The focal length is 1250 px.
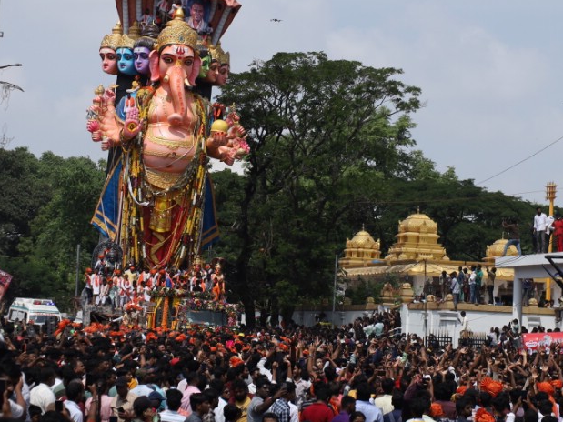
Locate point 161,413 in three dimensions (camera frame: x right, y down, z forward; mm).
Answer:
(-1003, 1690, 10506)

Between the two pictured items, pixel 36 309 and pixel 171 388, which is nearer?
pixel 171 388

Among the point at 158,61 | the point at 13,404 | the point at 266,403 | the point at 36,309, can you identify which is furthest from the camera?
the point at 36,309

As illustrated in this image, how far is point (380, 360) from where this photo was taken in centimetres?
1823

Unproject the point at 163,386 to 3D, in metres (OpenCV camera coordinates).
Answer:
(-1.15, 1.71, 12.24)

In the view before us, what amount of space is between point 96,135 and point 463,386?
2388 centimetres

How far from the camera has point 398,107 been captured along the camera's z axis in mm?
44292

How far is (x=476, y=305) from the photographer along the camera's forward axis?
41634mm

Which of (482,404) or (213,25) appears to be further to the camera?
(213,25)

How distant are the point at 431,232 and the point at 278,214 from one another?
1784 cm

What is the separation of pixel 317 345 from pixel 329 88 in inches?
941

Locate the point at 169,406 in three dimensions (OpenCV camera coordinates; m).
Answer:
(-1.03, 1.81, 11.60)

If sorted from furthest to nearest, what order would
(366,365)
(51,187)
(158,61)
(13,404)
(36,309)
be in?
(51,187), (36,309), (158,61), (366,365), (13,404)

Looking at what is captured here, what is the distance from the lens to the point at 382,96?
43.9 meters

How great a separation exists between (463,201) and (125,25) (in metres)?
39.5

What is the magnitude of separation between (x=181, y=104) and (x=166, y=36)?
6.46 feet

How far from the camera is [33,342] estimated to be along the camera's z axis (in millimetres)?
19656

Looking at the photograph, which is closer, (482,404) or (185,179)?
(482,404)

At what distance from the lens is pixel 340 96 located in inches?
1713

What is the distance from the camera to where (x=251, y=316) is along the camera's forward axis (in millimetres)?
44979

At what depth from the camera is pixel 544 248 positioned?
133 ft

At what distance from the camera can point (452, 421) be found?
1019 cm

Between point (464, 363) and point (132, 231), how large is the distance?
60.9 ft
